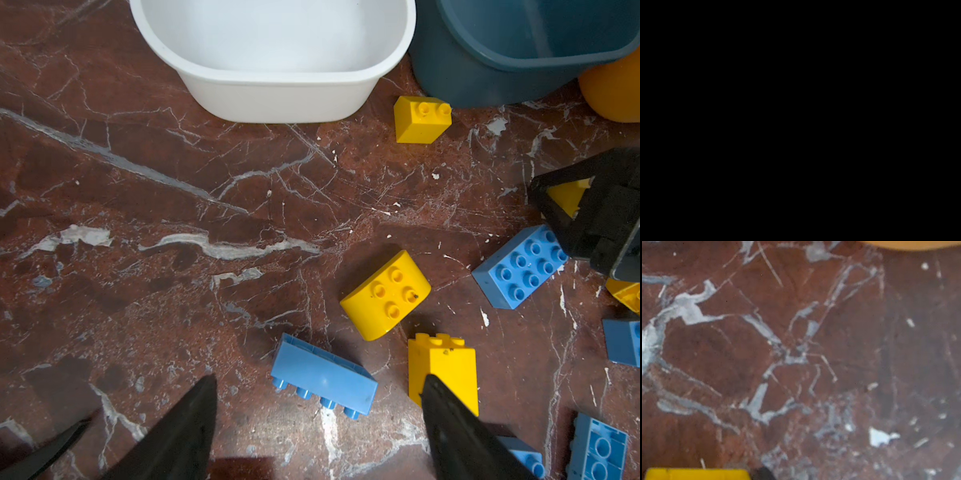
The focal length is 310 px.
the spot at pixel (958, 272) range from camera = 0.126m
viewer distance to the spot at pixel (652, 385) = 0.093m
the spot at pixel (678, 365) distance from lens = 0.095m
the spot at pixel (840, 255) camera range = 0.112m
